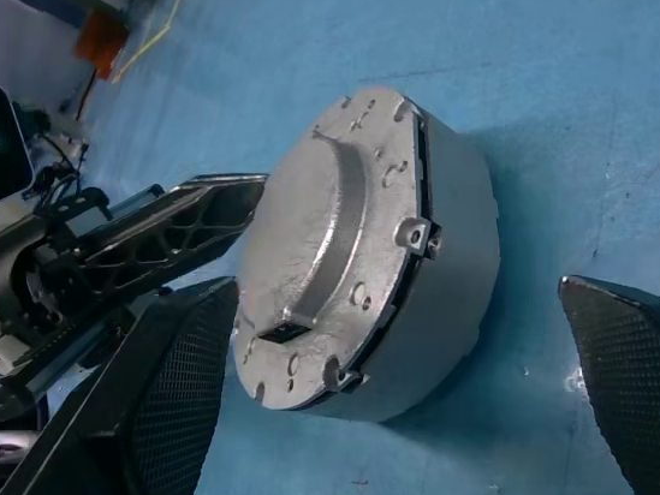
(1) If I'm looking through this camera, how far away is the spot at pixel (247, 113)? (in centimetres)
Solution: ~33.1 centimetres
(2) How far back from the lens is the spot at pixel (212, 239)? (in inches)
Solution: ~6.2 inches
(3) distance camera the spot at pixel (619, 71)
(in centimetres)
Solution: ~12.8 centimetres
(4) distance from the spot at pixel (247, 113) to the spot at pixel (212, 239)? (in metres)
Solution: ~0.197 metres
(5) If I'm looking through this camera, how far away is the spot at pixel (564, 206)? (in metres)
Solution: ~0.128 metres
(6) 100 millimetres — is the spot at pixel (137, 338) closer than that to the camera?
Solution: yep
